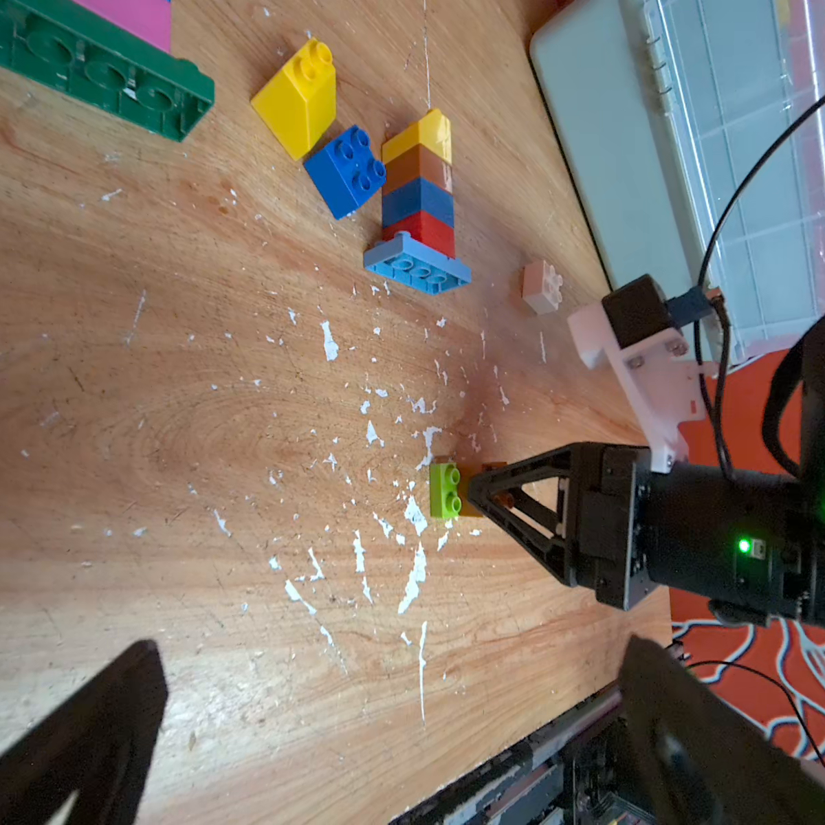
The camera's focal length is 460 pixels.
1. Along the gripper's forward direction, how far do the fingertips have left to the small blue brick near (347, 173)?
8 inches.
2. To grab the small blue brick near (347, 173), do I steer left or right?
Left.
